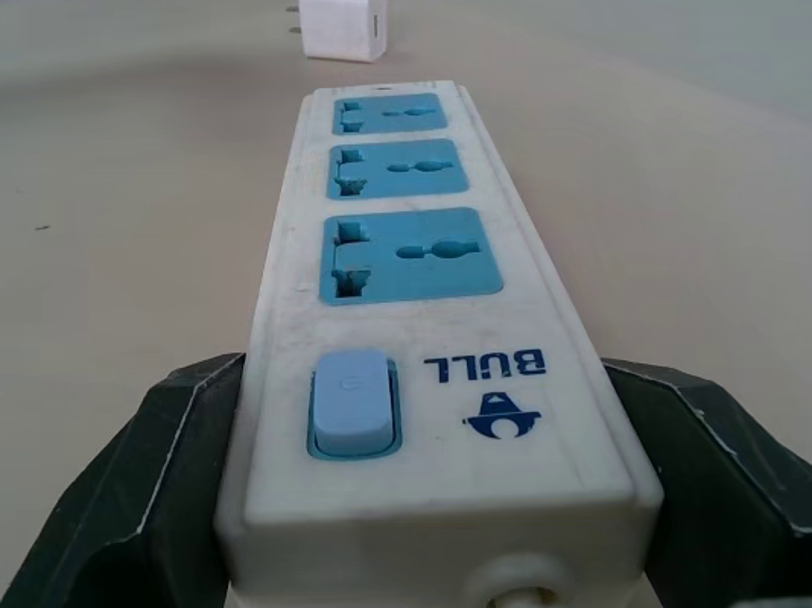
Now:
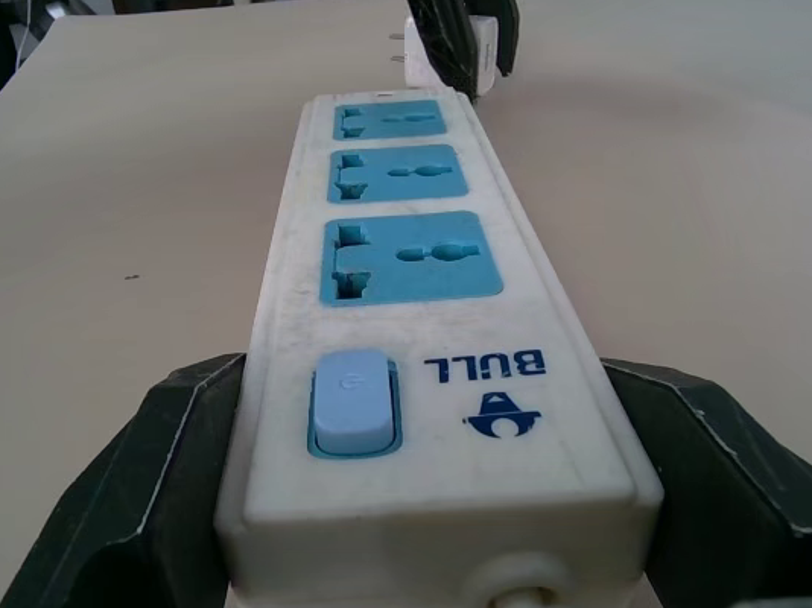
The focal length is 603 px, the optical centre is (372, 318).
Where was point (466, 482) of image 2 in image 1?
moved
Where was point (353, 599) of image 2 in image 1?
moved
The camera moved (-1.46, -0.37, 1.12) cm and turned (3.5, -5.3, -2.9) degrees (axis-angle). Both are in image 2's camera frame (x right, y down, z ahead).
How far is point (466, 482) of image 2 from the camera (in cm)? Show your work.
In image 1: it moved, so can't triangulate
Estimated depth ≈ 7.2 cm
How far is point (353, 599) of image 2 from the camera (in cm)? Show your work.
In image 1: it moved, so can't triangulate
Estimated depth ≈ 7.8 cm
